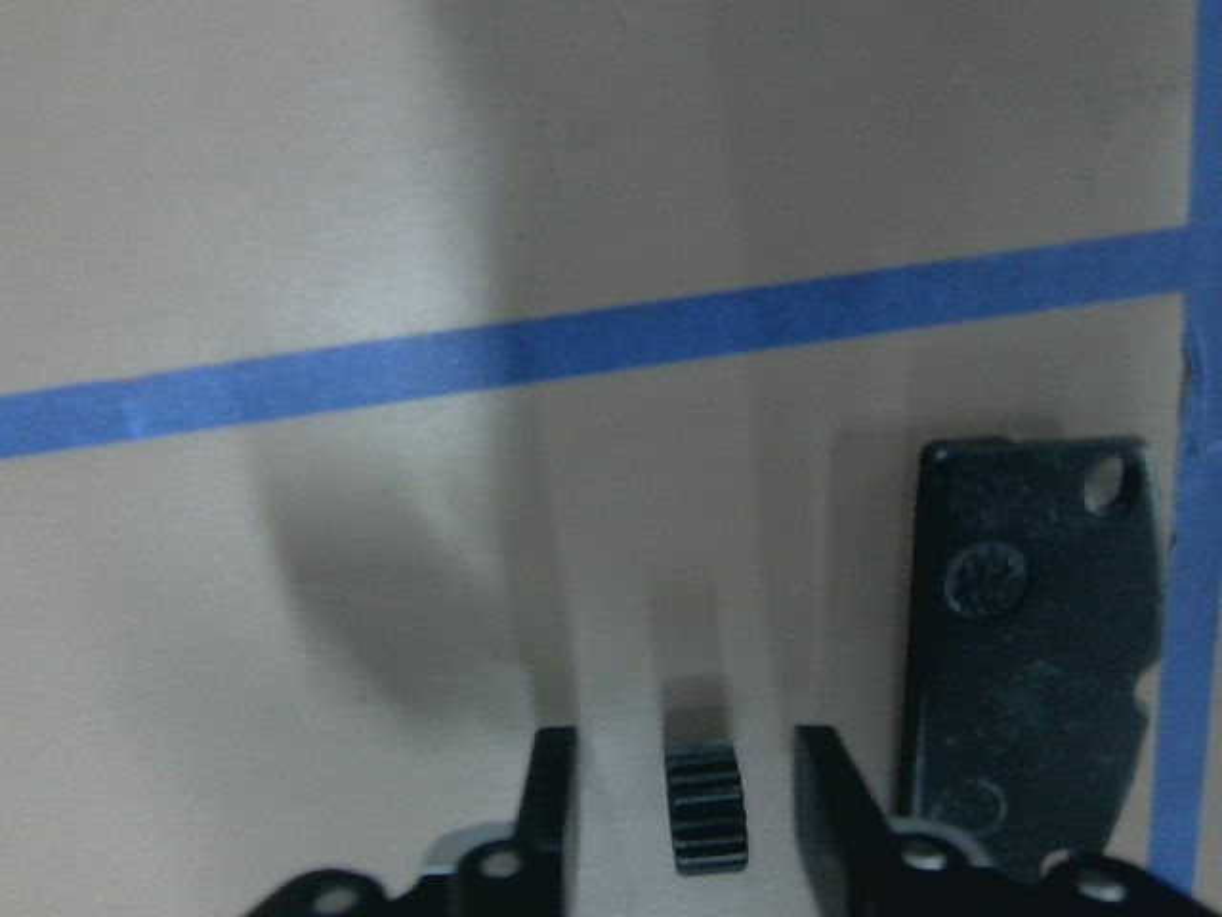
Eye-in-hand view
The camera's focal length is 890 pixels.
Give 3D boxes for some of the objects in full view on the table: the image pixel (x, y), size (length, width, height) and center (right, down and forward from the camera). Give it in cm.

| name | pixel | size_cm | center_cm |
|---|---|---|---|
| small black ridged block | [705, 791] | [1.6, 1.2, 1.8] | [1.6, 5.9, 15.5] |

